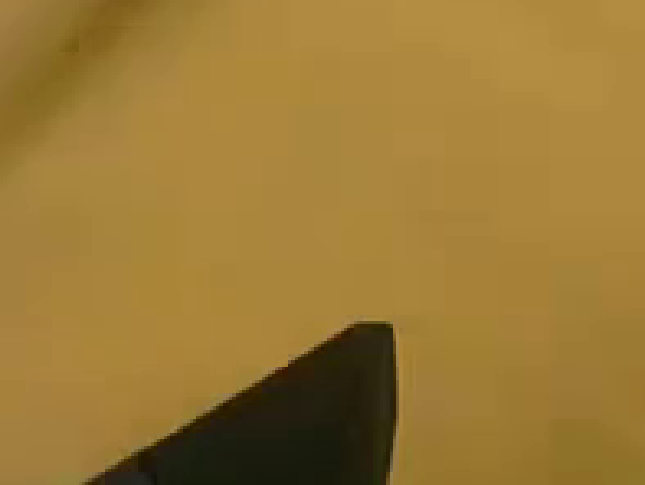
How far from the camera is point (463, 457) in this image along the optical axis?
0.149 meters

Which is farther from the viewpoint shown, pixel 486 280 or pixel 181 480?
pixel 486 280

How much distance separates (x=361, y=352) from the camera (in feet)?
0.320

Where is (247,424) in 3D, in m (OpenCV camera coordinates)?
(-0.005, 0.013, 0.083)

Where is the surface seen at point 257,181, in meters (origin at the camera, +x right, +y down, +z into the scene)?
(-0.009, -0.009, 0.167)

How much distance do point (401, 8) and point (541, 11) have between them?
22 mm

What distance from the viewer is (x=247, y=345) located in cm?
16.3

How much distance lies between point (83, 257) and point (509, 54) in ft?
0.235

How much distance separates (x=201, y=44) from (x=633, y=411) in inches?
3.42

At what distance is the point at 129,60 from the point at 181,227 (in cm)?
2.8

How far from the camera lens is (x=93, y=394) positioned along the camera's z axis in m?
0.168

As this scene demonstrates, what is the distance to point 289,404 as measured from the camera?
86 mm

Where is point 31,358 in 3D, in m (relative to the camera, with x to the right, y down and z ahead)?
(-0.042, 0.017, 0.172)

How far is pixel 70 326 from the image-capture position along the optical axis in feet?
0.563

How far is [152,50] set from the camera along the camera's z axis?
0.174 metres

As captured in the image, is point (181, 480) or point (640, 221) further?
point (640, 221)

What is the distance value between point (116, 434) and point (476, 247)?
59 millimetres

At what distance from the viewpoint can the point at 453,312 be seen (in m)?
0.154

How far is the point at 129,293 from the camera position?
170mm

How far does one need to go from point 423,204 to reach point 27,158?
0.064 metres
